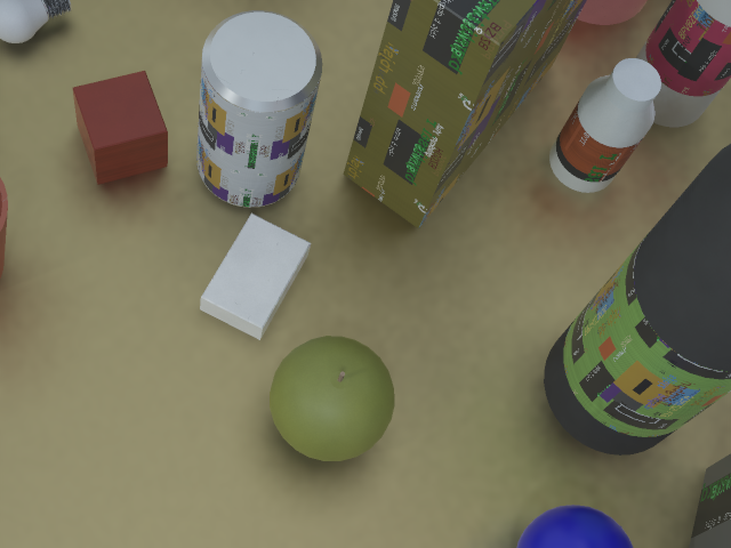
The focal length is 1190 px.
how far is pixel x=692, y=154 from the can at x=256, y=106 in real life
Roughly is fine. Approximately 0.33 metres.
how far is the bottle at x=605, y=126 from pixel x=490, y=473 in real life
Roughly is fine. Approximately 0.22 metres.
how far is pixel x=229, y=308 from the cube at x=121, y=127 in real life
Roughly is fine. Approximately 0.13 metres.
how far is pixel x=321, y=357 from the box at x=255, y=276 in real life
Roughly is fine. Approximately 0.08 metres.
